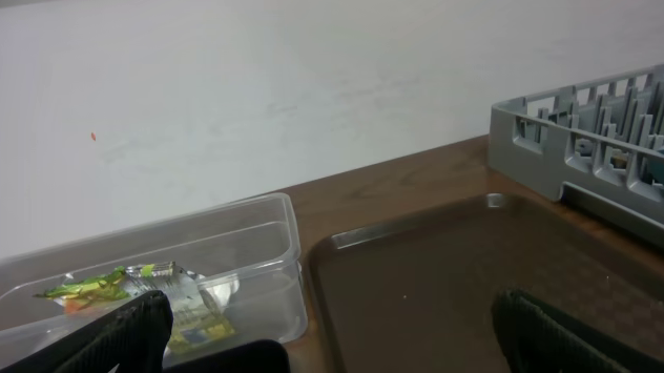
depth reading for the rack at 582,144 ... 409 millimetres
depth reading for point 103,242 ... 368 millimetres
depth reading for point 171,354 ... 290 millimetres
depth reading for point 313,189 ... 605 millimetres
depth reading for point 558,167 ... 426 millimetres
depth reading for point 53,125 ... 502 millimetres
point 130,125/point 167,266 closer to camera ... Point 167,266
